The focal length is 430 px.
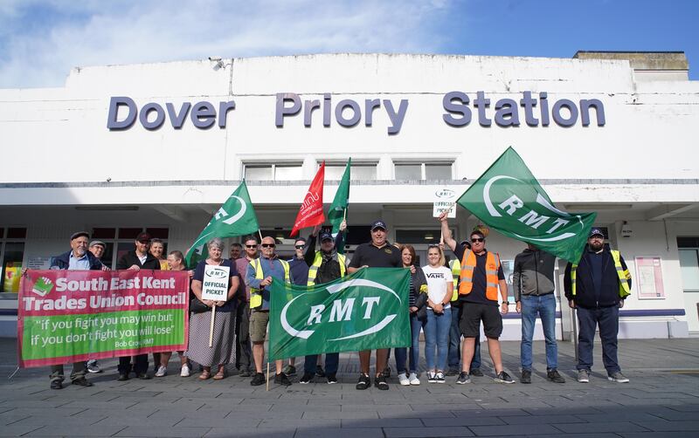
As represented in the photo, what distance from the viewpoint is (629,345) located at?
9430mm

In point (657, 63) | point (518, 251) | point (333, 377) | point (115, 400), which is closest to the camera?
point (115, 400)

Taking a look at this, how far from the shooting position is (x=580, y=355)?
569 cm

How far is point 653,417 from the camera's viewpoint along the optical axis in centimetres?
394

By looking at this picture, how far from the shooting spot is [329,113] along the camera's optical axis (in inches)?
472

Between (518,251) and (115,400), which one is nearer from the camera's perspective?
(115,400)

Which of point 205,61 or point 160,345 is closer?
point 160,345

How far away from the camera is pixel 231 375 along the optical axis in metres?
6.27

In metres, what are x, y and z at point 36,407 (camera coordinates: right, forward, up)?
(-3.17, 4.36, -1.90)

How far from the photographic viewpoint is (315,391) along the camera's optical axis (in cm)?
512

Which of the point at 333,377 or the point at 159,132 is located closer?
the point at 333,377

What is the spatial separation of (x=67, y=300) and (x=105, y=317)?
0.49 metres

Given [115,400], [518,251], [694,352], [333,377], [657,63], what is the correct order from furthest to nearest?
[657,63] → [518,251] → [694,352] → [333,377] → [115,400]

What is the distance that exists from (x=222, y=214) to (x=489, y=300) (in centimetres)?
412

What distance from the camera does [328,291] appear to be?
543 cm

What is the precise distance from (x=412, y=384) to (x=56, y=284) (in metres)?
4.68

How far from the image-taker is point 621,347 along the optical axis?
916cm

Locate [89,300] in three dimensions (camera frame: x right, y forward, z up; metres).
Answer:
(-3.38, 5.61, -1.06)

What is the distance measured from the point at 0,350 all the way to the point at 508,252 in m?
11.5

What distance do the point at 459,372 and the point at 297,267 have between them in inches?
108

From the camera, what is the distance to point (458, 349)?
6309mm

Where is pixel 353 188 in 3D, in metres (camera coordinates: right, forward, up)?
(0.09, 9.97, 0.72)

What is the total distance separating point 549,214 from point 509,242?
5893 mm
